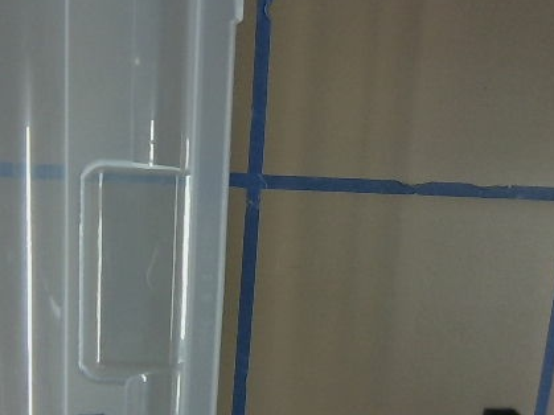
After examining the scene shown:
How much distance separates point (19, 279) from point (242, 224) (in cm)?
15.8

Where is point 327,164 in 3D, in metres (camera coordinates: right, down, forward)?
(0.035, -0.030, 0.431)

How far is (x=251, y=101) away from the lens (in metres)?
0.414

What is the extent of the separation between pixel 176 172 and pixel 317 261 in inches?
4.70

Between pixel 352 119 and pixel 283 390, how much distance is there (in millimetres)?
206

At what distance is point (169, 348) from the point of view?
1.446 ft

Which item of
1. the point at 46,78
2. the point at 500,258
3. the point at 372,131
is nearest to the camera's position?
the point at 46,78

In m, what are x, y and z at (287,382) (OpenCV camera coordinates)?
(0.008, 0.131, 0.460)

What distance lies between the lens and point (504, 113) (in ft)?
1.454

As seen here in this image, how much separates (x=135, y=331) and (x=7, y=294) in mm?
91

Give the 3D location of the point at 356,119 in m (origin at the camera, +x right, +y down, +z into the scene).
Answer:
(0.055, -0.061, 0.428)

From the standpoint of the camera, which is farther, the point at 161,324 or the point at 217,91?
the point at 161,324

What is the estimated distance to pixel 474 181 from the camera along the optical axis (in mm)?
450

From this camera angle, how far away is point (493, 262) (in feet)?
1.528

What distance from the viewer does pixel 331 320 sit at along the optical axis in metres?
0.455

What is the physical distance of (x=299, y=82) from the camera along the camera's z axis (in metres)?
0.416

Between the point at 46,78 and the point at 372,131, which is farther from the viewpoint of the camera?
the point at 372,131

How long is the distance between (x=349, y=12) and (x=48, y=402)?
1.130ft

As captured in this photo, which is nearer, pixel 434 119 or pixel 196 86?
pixel 196 86

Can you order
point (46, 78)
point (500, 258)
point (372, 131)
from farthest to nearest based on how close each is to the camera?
point (500, 258) > point (372, 131) > point (46, 78)

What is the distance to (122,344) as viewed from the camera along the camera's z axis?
1.426 ft

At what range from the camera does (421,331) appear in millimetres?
468

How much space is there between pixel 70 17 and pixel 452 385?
15.09 inches
